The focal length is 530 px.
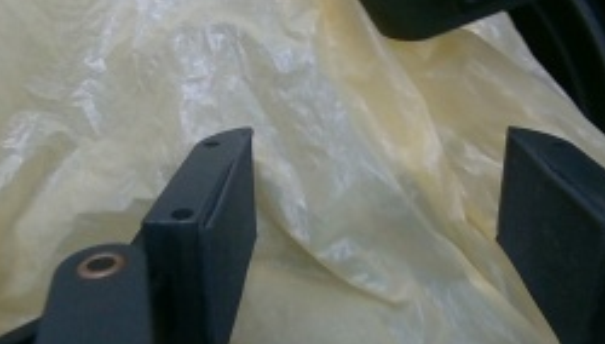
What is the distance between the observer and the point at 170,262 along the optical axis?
0.250ft

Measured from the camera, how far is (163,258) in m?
0.08

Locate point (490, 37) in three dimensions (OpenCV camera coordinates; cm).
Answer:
(5.7, -4.0, 15.2)

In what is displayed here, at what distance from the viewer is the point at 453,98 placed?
6.00 inches

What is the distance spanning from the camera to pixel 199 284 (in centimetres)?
7.6

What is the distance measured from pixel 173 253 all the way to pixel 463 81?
11.0 centimetres

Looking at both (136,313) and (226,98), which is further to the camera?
(226,98)

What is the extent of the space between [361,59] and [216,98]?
0.04 m

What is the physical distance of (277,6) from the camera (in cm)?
16.2

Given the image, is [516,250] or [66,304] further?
[516,250]

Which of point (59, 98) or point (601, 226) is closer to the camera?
point (601, 226)

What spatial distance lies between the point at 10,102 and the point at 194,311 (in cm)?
9.5

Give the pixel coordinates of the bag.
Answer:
(347, 144)

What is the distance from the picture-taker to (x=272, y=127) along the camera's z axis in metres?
0.14

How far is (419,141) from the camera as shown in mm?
141

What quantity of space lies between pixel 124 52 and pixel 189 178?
2.78 inches

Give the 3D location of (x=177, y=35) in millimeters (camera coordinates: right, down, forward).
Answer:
(-36, -39, 151)

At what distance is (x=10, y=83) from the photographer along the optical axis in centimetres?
14.2
